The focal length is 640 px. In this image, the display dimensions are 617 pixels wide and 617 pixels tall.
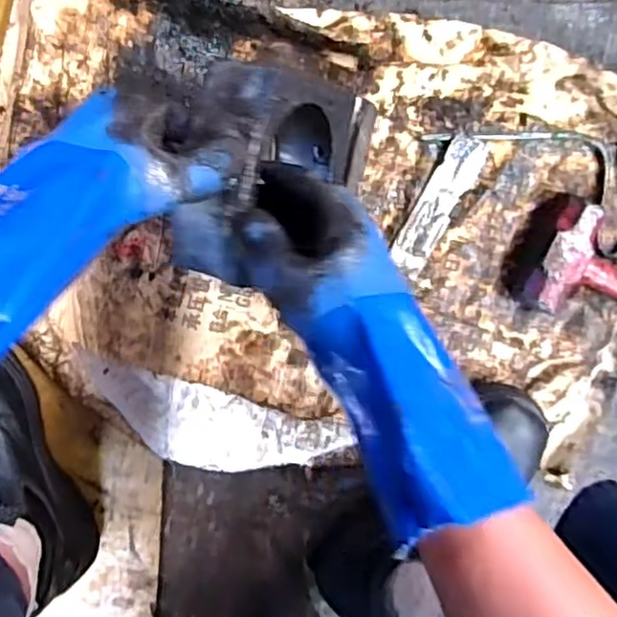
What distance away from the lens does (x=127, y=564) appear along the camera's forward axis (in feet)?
2.177

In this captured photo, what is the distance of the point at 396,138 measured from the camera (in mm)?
585

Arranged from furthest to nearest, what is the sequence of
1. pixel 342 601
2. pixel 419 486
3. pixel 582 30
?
pixel 342 601
pixel 582 30
pixel 419 486

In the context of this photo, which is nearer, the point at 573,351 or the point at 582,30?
the point at 582,30

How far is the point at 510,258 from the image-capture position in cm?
63.6

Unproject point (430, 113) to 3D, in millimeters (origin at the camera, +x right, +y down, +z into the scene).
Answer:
(111, -182, 588)

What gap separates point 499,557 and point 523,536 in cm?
1.7

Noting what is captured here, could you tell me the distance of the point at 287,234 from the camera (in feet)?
1.304

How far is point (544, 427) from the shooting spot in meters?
0.650

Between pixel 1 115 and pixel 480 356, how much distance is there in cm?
48.7

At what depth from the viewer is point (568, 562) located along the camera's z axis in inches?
14.31

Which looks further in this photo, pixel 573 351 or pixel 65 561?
pixel 573 351

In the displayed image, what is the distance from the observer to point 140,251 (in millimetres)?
560

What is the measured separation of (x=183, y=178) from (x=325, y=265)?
0.315ft

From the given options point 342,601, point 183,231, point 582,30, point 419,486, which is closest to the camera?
point 419,486

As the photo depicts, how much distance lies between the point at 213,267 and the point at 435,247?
0.251 metres

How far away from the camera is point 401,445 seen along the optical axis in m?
0.332

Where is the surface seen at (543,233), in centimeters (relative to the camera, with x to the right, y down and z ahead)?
(20.6, -7.5, 62.1)

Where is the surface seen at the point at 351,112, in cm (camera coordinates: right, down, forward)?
(3.5, -16.1, 51.2)

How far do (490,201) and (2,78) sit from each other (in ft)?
1.484

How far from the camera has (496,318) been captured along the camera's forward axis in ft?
2.120

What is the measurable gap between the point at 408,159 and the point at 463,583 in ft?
1.158
